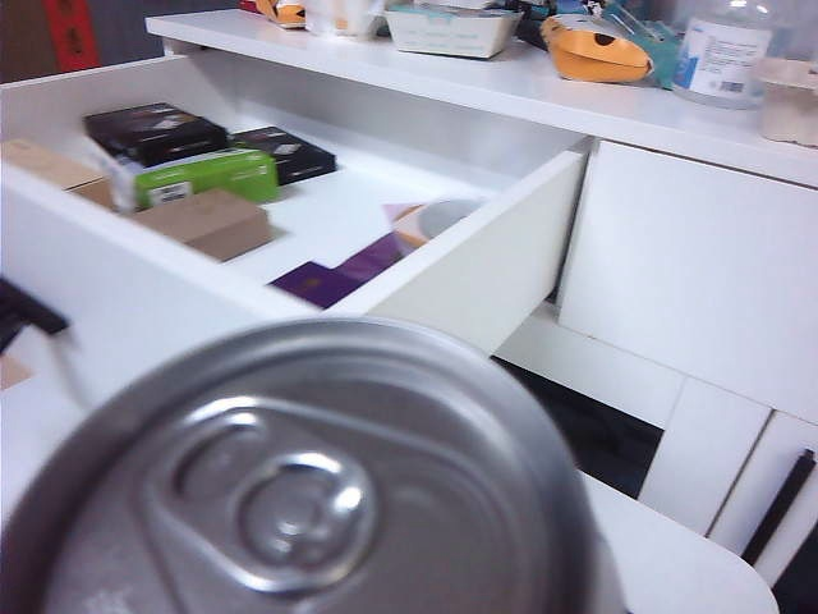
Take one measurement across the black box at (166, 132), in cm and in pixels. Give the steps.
Real size ≈ 12.1 cm
Edges: (98, 144), (213, 124)
Size in pixels = √((213 − 98)² + (144 − 124)²) = 117 px
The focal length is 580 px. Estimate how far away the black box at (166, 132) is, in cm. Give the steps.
Depth = focal length × real size / size in pixels = 580 × 12.1 / 117 = 60.0 cm
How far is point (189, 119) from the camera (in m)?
0.66
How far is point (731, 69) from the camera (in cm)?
49.5
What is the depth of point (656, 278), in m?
0.51
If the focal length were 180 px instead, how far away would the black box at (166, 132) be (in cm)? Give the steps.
Depth = focal length × real size / size in pixels = 180 × 12.1 / 117 = 18.6 cm
